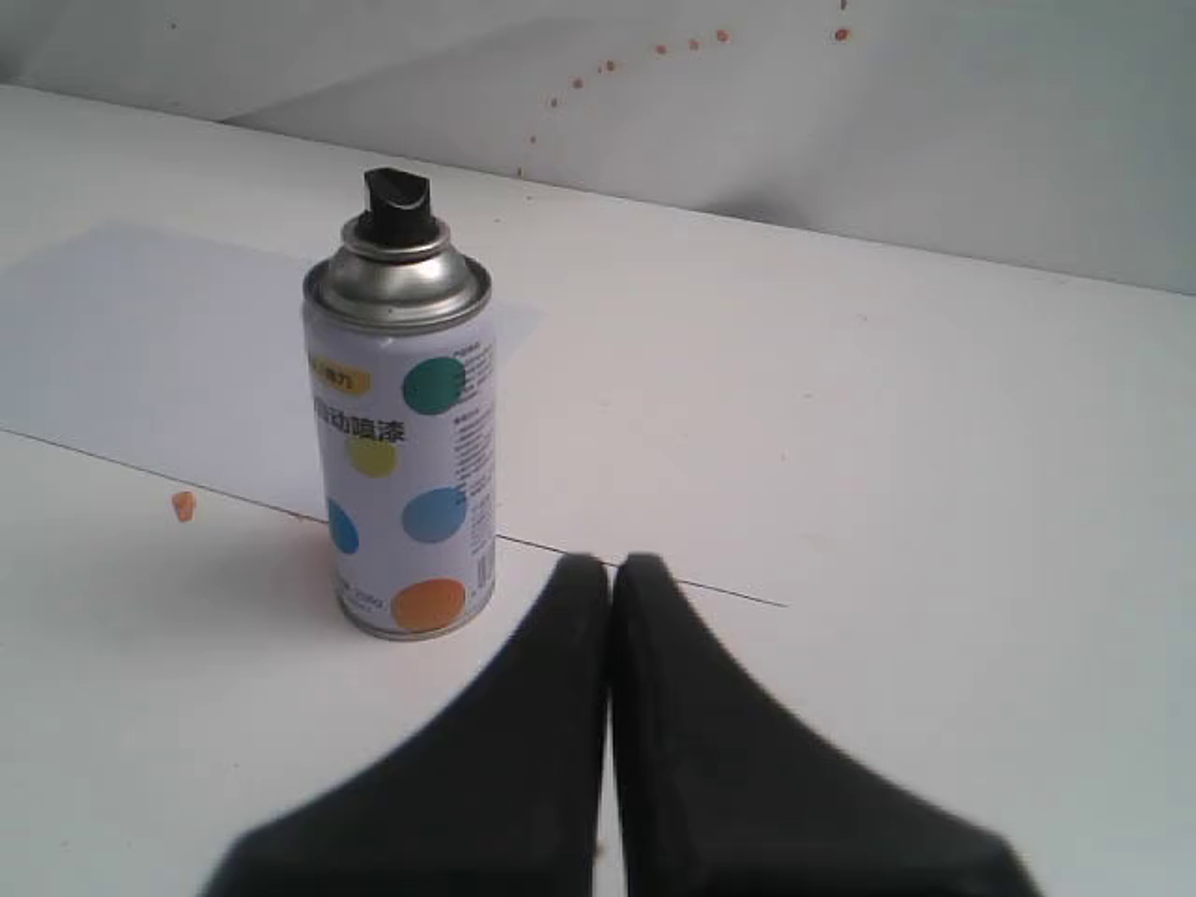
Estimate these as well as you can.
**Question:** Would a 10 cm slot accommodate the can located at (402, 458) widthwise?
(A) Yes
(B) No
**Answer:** A

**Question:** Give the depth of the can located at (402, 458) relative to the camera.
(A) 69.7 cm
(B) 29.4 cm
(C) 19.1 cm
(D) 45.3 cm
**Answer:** B

